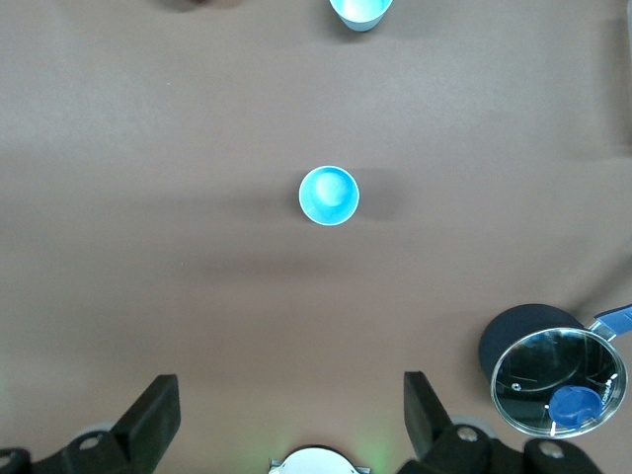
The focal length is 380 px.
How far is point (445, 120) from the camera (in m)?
0.515
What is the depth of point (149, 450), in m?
0.123
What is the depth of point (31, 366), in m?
0.726
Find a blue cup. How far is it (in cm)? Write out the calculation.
Location: (328, 192)
Endpoints: (298, 196), (358, 196)
Size in the image = 358 - 298 = 60 px
Physical size ≈ 8.2 cm
Depth = focal length · physical size / size in the image = 380 · 8.2 / 60 = 51.9 cm
